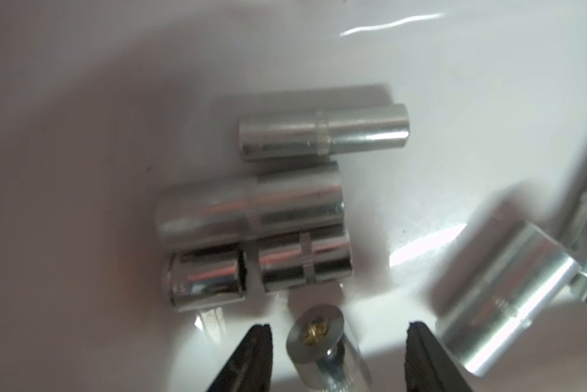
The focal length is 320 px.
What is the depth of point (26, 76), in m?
0.08
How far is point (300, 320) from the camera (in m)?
0.10
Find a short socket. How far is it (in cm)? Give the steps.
Position in the image: (323, 352)
Endpoints: (300, 378), (358, 349)
Span in pixels = √((358 - 300)² + (378 - 349)²) = 65 px
Physical span ≈ 1.9 cm
Depth = focal length × physical span / span in pixels = 320 × 1.9 / 65 = 9.4 cm
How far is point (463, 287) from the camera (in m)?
0.11
